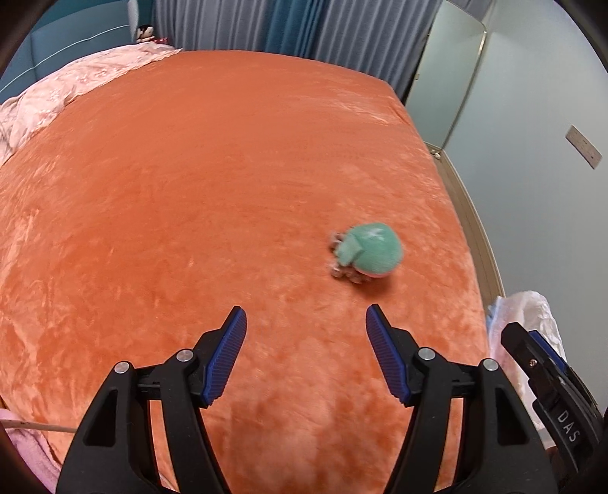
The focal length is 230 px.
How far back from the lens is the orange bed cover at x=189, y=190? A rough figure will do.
about 29 centimeters
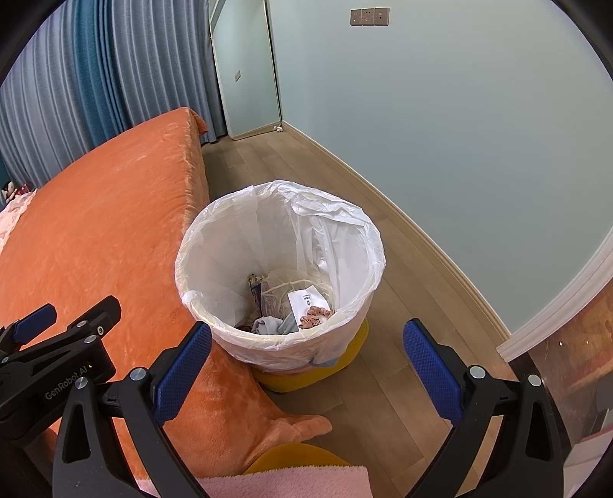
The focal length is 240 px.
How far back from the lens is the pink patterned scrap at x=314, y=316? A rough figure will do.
about 40 centimeters
